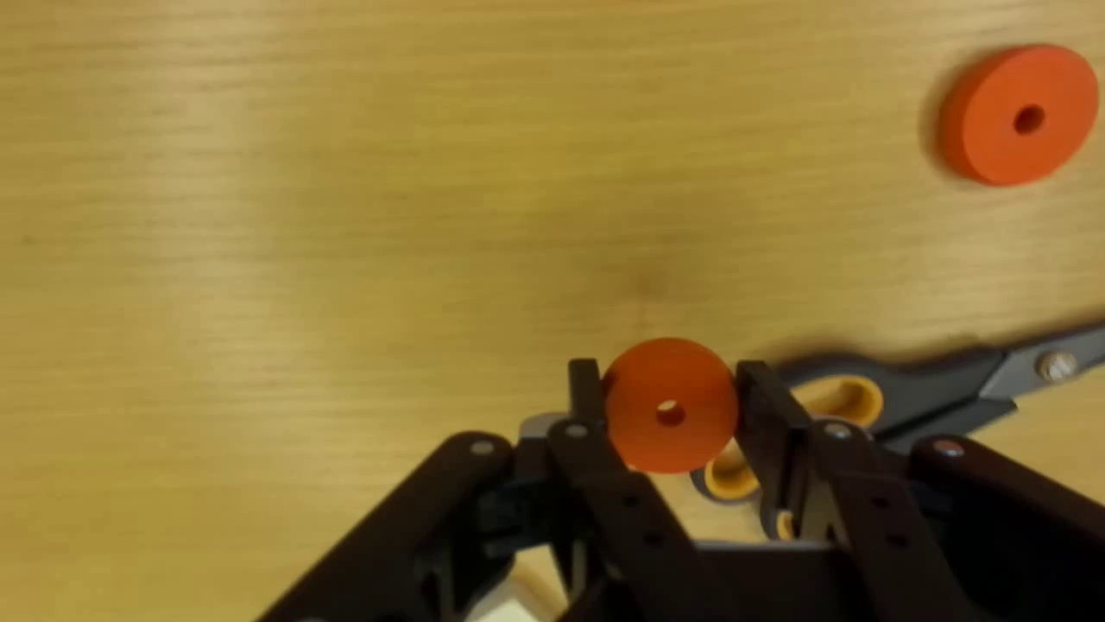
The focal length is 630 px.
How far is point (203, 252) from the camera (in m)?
0.19
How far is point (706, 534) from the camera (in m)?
0.23
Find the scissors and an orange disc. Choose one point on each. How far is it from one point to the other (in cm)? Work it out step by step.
Scissors: at (937, 396), depth: about 20.1 cm
Orange disc: at (1019, 115), depth: about 17.5 cm
Gap in the image plane: about 8.1 cm
Depth gap = 20.1 - 17.5 = 2.6 cm
Distance = sqrt(gap in the image plane^2 + depth gap^2) = sqrt(8.1^2 + 2.6^2) = 8.5 cm
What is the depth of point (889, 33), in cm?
17.0
